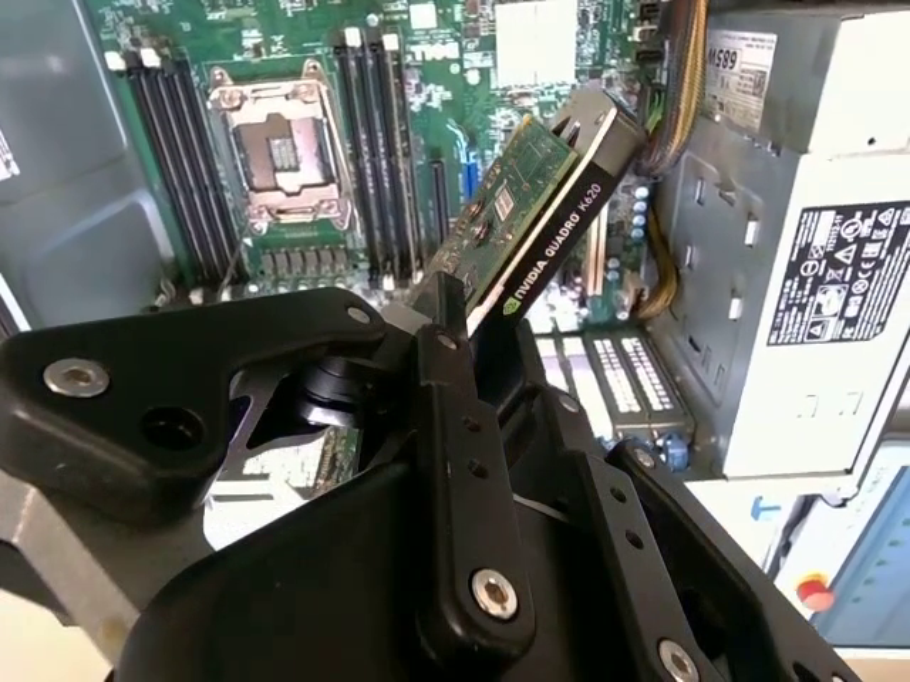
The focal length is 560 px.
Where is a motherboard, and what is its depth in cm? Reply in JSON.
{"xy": [320, 138], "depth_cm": 34.3}
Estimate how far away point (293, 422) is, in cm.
10.2
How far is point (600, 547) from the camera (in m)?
0.079
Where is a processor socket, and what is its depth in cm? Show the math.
Position in the image: (282, 121)
Edge pixels: (235, 158), (339, 135)
Apparent span = sqrt((339 - 235)^2 + (158 - 135)^2) = 107 px
Real span ≈ 6.8 cm
Depth = focal length * real span / apparent span = 560 * 6.8 / 107 = 35.6 cm
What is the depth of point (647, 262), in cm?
37.9
